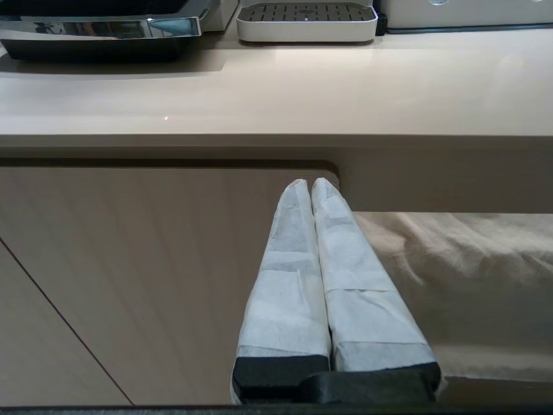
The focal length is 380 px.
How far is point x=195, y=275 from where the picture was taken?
~19.2 inches.
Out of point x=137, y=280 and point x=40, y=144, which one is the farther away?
Point x=137, y=280.
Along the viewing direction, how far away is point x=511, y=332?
~27.2 inches.
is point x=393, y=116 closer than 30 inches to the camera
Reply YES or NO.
YES.
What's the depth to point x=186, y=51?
~19.9 inches.
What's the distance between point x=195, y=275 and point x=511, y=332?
~23.6 inches.
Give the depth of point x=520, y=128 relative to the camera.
~13.6 inches.
